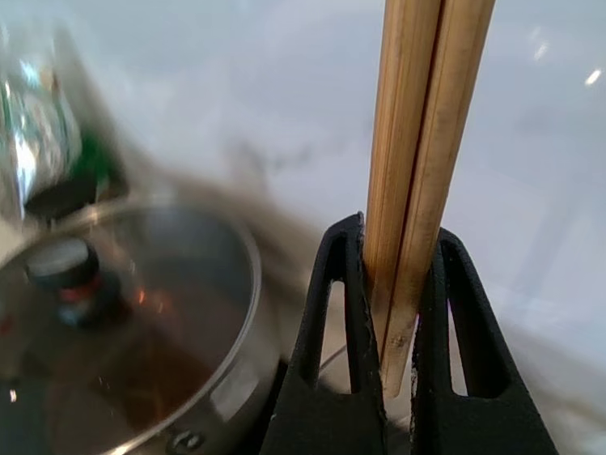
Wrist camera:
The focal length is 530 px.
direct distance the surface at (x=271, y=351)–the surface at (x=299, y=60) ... 22.1 cm
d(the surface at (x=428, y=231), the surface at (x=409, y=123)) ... 2.5 cm
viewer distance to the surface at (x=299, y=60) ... 36.9 cm
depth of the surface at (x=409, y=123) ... 8.8 cm
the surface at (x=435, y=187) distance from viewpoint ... 9.6 cm
